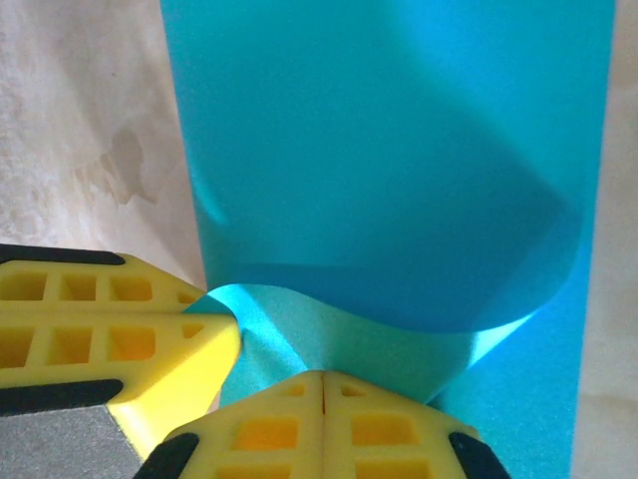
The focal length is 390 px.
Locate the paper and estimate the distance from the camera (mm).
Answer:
(399, 150), 67 mm

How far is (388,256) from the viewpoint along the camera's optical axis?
0.074 meters

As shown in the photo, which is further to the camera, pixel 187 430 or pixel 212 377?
pixel 212 377

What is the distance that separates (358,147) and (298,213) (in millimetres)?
22

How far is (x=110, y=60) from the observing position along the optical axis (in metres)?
0.132

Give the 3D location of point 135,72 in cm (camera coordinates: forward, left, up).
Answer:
(12.2, 5.8, 5.4)

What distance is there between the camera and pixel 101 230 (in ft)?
0.583

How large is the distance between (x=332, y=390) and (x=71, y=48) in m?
0.162

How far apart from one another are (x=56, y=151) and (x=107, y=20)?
0.097 meters

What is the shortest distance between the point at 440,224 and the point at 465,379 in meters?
0.028

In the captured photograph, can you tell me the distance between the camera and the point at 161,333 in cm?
9.4

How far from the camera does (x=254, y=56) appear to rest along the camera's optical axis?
84mm

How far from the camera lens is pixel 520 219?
0.056 metres

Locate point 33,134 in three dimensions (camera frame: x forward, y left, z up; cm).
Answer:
(21.7, 16.0, 6.1)

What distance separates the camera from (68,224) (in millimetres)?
213

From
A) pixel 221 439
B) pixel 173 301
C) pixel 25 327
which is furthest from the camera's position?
pixel 173 301

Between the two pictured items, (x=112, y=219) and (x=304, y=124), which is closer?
(x=304, y=124)

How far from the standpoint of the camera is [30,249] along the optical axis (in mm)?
102
